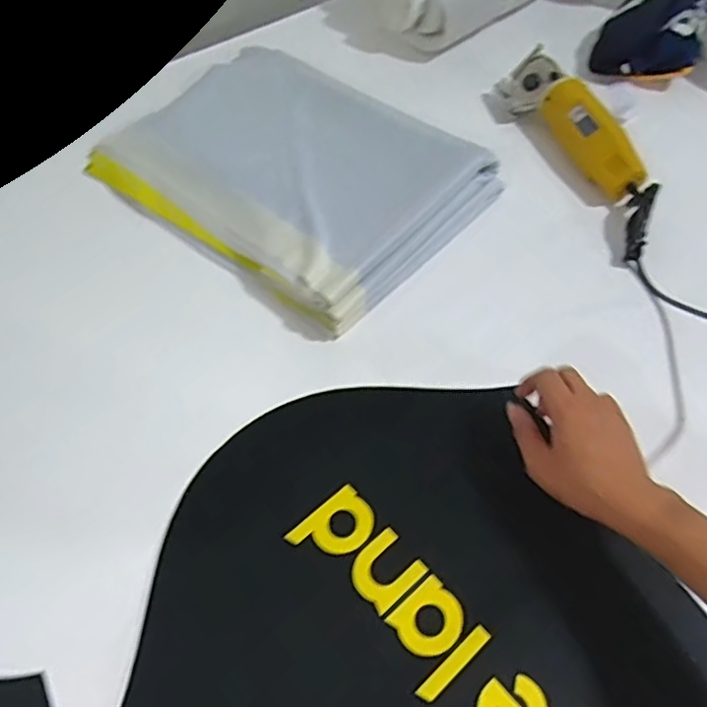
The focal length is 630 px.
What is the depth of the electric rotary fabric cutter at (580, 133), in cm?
77.1
